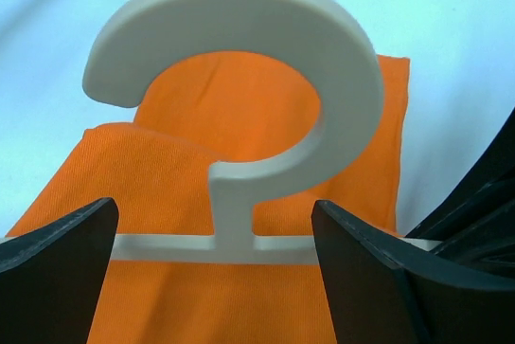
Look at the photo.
Distance from the claw tips to the cloth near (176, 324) is estimated at 10.4 cm.
